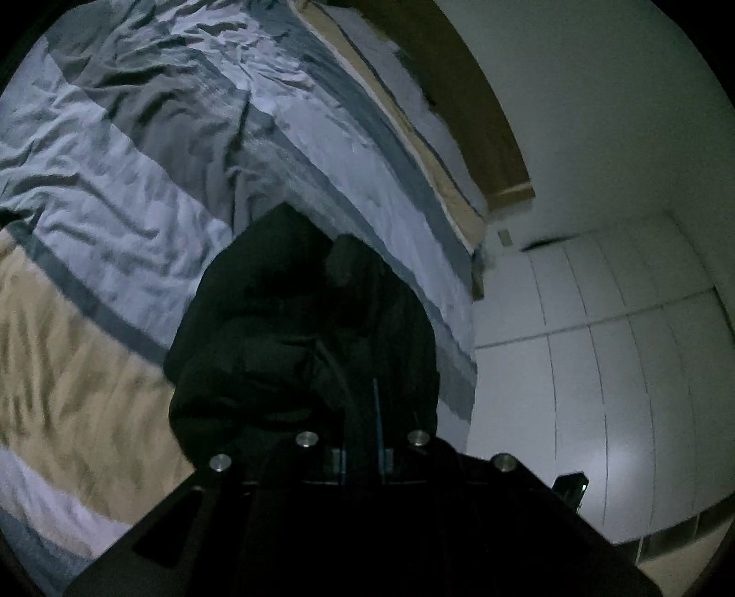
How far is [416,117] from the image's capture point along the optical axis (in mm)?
1127

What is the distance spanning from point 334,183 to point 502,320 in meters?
1.649

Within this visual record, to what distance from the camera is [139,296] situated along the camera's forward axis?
237 millimetres

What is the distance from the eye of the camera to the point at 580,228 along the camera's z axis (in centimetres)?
165.2

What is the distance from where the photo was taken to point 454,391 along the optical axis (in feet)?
2.889

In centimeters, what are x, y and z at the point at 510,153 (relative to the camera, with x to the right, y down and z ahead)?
(90.7, -97.3, 138.5)

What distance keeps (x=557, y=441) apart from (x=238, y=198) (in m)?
1.709

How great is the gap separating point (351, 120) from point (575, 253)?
1897mm

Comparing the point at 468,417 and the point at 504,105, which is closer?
the point at 468,417

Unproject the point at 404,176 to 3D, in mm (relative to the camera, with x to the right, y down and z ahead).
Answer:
(149, -488, 942)

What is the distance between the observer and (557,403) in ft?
4.140

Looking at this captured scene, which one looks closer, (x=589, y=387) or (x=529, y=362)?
(x=589, y=387)

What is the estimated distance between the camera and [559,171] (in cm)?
139.0

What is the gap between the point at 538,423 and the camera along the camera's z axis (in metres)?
1.279

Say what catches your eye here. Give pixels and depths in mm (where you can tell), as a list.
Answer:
- headboard (464, 120): 1297 mm
- garment (303, 340)
- bedspread (138, 193): 240 mm

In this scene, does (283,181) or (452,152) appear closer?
(283,181)

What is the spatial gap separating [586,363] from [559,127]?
4.771 ft

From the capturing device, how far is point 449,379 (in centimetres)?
85.3
